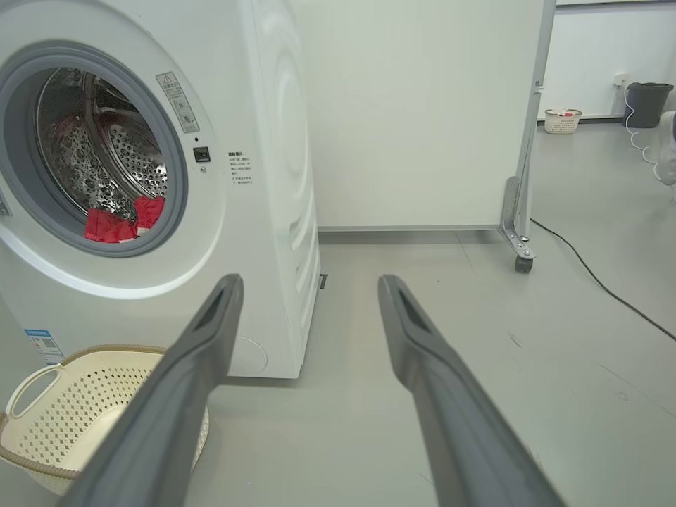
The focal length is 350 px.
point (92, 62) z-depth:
0.437 m
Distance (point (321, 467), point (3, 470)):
0.576 m
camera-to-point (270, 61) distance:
0.512 m
